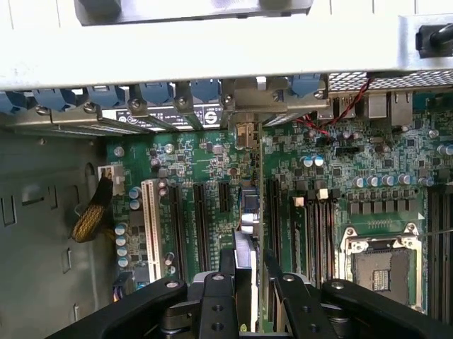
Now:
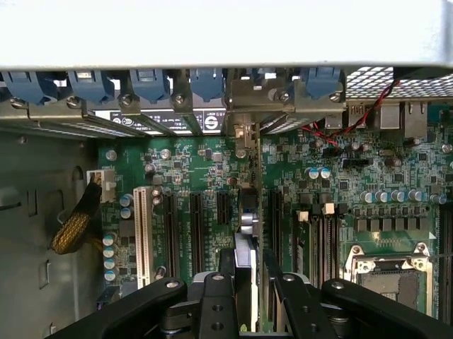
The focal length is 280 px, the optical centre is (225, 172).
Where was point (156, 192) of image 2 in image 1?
[162, 184]
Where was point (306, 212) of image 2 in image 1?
[302, 198]
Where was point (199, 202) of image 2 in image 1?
[203, 192]
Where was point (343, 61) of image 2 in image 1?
[316, 70]
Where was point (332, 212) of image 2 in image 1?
[326, 197]
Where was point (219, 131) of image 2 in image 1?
[219, 125]
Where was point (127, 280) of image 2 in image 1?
[138, 265]
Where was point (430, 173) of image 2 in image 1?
[418, 158]
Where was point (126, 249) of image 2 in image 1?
[136, 238]
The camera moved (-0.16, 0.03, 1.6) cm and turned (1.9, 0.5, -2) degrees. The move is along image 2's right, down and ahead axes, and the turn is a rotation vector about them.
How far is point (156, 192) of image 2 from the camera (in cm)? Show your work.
Same point in image 1: (162, 184)
Lens distortion: small
With the camera's turn undone = (162, 184) rotated by (-1.9, -0.5, 2) degrees = (159, 191)
Disparity in x = 159 − 156 = 3 px, too small to triangulate
Depth by eye ≈ 21.0 cm
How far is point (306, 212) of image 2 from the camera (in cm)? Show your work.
Same point in image 1: (302, 198)
Lens distortion: small
With the camera's turn undone = (302, 198) rotated by (-1.9, -0.5, 2) degrees = (299, 210)
Disparity in x = 299 − 306 = -7 px, too small to triangulate
Depth by eye ≈ 20.3 cm
